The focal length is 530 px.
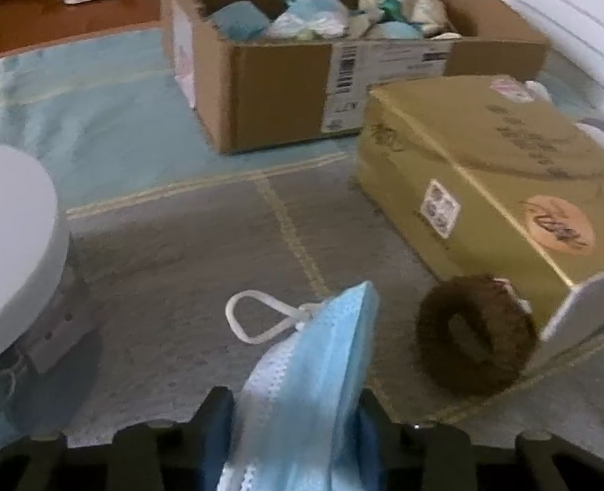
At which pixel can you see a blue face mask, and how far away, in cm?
[306,387], 13.3 cm

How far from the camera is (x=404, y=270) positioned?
237mm

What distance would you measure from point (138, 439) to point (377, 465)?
0.151 ft

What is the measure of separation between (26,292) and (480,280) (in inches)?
6.00

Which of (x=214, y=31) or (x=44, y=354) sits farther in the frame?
(x=214, y=31)

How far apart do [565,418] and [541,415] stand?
0.038 feet

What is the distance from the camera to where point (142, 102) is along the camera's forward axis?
31.6cm

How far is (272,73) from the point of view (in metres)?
0.251

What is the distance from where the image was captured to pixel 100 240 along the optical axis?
23.2cm

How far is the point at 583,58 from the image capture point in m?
0.407

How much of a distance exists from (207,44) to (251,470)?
207 mm

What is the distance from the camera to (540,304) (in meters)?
0.173

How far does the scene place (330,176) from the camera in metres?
0.280

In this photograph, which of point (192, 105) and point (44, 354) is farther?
point (192, 105)

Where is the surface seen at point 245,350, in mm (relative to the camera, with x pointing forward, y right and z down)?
(201, -22, 40)

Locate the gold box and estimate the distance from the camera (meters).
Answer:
(504,181), 0.192 meters

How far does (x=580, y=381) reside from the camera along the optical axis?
20.1 centimetres

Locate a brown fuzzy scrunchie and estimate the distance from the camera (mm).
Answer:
(474, 336), 196 mm

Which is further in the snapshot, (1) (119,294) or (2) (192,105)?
(2) (192,105)

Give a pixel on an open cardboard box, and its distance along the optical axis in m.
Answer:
[341, 75], 0.267 m

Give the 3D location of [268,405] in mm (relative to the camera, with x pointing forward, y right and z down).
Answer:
(132, -8, 41)
